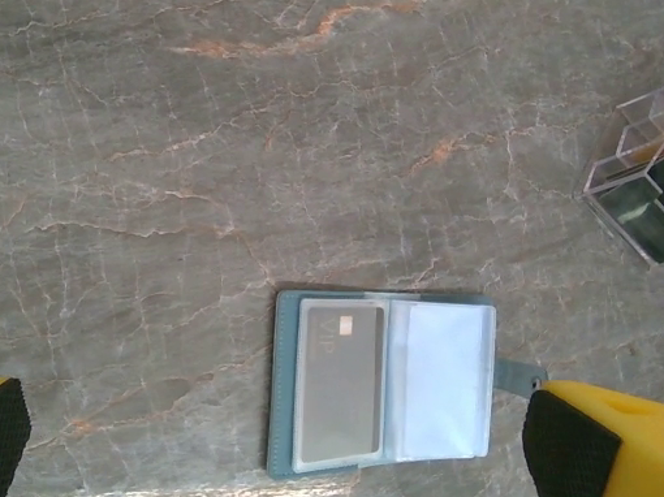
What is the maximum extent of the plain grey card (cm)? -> The object referred to as the plain grey card is roughly 9.4 centimetres long.
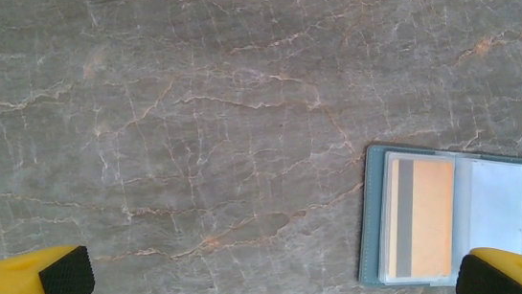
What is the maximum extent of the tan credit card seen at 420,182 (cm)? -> The object referred to as the tan credit card seen at 420,182 is roughly 8.7 centimetres long.
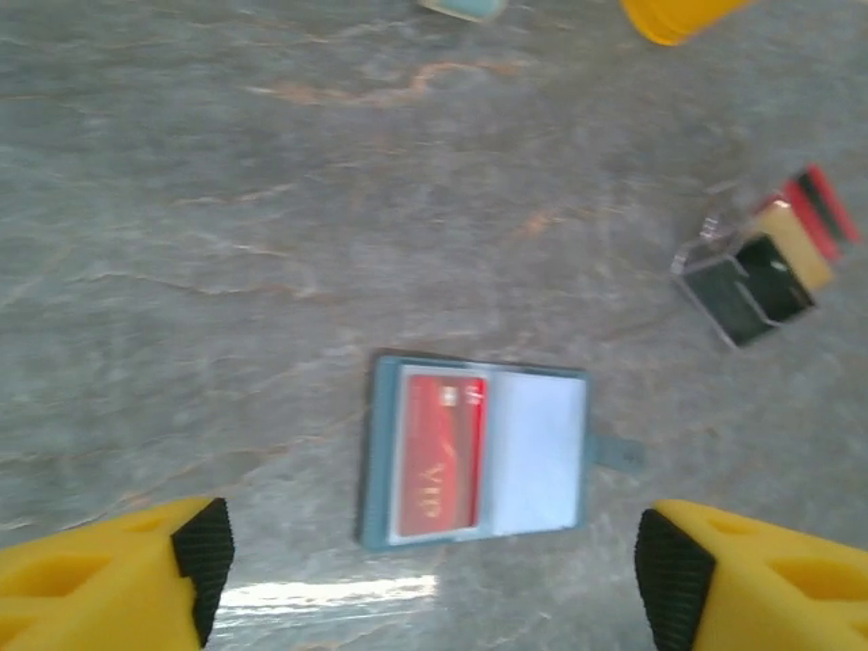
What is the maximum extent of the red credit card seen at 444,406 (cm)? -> The object referred to as the red credit card seen at 444,406 is roughly 8.6 centimetres long.
